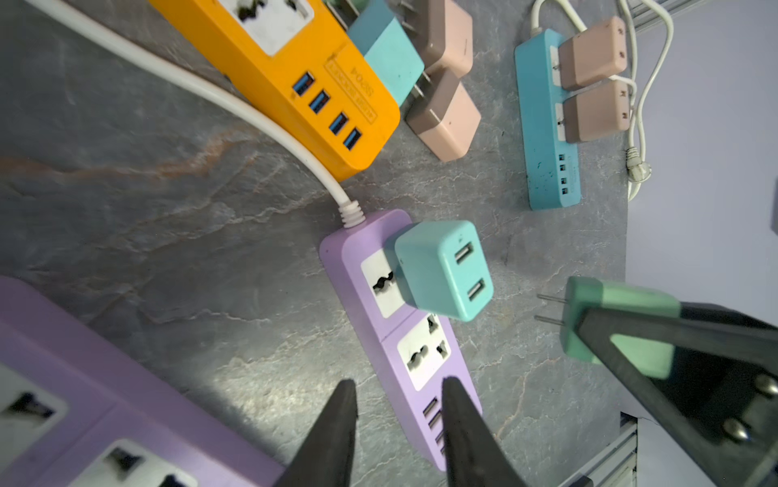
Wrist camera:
> To slide the purple power strip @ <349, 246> away from the green plug @ <590, 293>, which way should I push it, right or left, from the camera's view?
left
> If you spun the picture half a turn, which of the green plug @ <590, 293> or the teal plug @ <377, 34> would sit higher in the frame?
the green plug
> Which direction, left or right, would you tug the green plug @ <590, 293> to get it nearer the middle of the image?
left
> With a gradient filter shading the lower part of the frame, which of the purple power strip or the teal plug @ <377, 34> receives heavier shading?
the purple power strip
